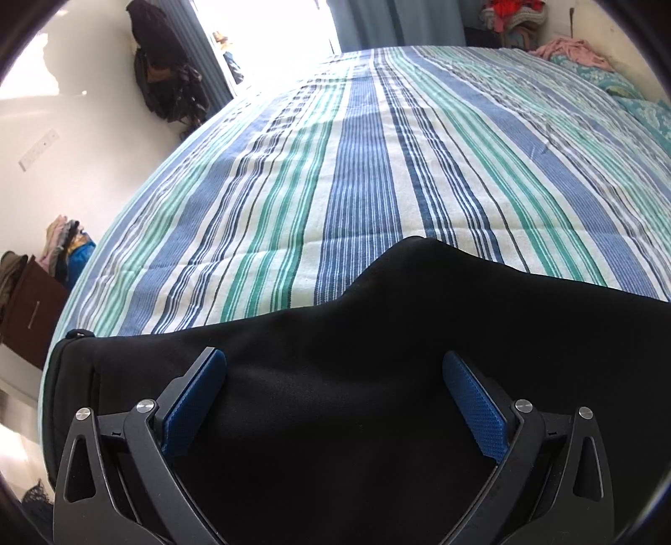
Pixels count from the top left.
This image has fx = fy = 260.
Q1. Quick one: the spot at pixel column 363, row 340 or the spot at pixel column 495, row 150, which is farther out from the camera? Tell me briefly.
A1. That would be the spot at pixel column 495, row 150.

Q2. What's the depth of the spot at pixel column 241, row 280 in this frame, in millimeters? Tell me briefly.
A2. The depth is 171 millimeters.

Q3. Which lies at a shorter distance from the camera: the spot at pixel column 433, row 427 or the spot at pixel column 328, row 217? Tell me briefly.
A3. The spot at pixel column 433, row 427.

